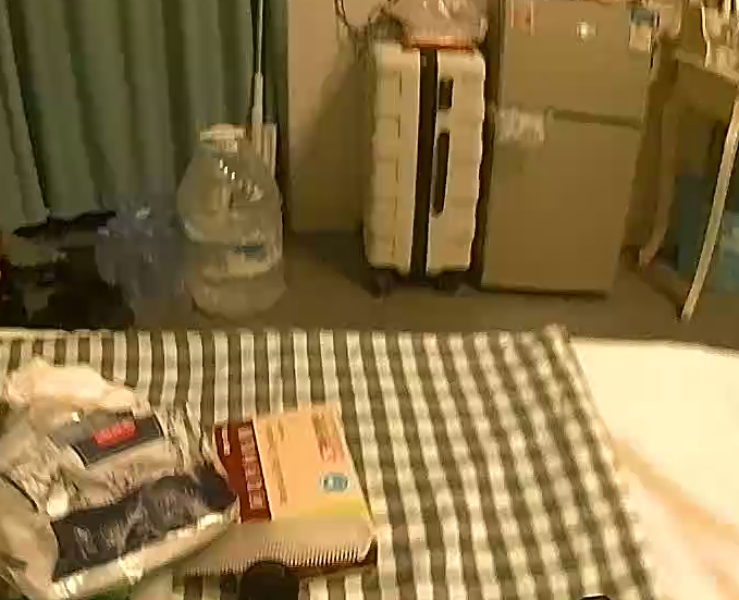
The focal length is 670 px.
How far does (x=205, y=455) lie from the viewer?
31.4 centimetres

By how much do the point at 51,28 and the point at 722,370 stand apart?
2005mm

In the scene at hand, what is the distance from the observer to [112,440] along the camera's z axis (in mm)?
278

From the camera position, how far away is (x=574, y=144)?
5.211ft

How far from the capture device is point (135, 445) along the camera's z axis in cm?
28.5

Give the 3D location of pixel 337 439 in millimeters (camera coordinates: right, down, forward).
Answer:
(-17, 79, 374)

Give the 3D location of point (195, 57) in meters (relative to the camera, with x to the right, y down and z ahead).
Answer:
(-0.494, -0.740, 1.875)

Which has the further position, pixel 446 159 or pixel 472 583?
pixel 446 159

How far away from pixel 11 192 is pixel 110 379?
181.9 cm

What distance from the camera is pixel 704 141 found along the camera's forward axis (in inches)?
72.90

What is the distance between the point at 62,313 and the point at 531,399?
1389 millimetres

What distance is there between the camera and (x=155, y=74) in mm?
1905

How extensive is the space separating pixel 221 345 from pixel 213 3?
5.478ft

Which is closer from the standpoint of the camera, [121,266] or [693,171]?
[121,266]

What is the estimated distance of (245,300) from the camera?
5.357 ft

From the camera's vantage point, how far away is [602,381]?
1.515 feet

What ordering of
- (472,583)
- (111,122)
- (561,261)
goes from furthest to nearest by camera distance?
(111,122) > (561,261) > (472,583)

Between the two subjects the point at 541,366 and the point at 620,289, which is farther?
the point at 620,289

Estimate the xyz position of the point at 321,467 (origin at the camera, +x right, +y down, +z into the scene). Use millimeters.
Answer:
(-25, 91, 356)

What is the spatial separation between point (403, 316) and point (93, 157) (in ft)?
3.757

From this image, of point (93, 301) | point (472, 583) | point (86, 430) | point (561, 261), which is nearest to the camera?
point (86, 430)

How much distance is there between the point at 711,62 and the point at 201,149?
1362 mm

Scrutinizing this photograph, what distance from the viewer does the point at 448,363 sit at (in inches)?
18.64
